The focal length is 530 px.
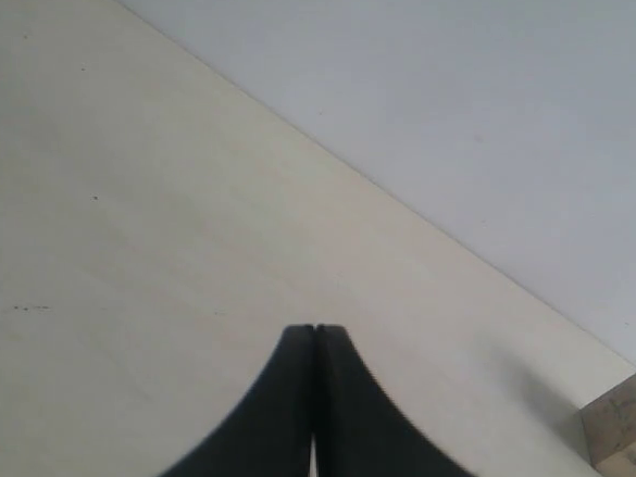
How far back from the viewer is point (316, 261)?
0.495m

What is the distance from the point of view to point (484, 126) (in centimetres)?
63.3

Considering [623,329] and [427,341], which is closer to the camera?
[427,341]

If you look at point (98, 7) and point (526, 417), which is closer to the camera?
point (526, 417)

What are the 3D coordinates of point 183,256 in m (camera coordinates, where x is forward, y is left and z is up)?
(0.398, 0.100, -0.014)

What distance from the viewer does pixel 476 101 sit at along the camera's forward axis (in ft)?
2.032

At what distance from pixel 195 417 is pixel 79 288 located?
0.105m

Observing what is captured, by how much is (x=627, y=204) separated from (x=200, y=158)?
505mm

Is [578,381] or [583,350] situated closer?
[578,381]

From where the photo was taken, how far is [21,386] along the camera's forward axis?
0.269m

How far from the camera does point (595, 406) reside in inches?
22.46

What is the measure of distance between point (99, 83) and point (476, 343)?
449mm

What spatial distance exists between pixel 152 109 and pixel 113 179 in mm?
131

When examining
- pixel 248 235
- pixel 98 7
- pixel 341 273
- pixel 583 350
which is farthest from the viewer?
pixel 583 350

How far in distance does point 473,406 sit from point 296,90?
1.341 feet

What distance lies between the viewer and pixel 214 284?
0.397 metres

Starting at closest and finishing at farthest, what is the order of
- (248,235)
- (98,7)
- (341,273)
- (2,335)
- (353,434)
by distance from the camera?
(353,434) < (2,335) < (248,235) < (341,273) < (98,7)

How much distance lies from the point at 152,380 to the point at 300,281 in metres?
0.172

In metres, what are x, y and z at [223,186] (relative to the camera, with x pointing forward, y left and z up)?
(0.494, 0.088, 0.048)

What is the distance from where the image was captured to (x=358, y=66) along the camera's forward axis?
625mm

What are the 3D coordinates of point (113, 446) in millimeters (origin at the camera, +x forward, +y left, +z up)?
(275, 103, -104)

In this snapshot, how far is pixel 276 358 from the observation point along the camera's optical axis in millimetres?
99

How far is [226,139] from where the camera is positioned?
560 millimetres
